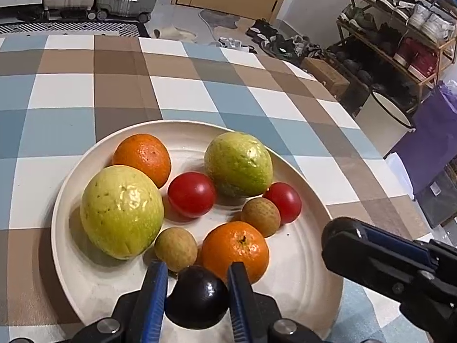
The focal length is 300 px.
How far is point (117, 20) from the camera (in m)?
1.421
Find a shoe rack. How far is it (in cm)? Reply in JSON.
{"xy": [408, 31], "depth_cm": 100.6}
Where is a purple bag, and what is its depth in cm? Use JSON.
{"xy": [442, 132], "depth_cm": 92.6}
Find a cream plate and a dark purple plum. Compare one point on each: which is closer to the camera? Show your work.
Cream plate: pixel (307, 292), depth ≈ 19.1 cm
Dark purple plum: pixel (197, 297), depth ≈ 10.9 cm
Compare the depths: 10.9 < 19.1
Answer: dark purple plum
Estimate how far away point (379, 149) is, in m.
1.119
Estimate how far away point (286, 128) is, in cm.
33.1
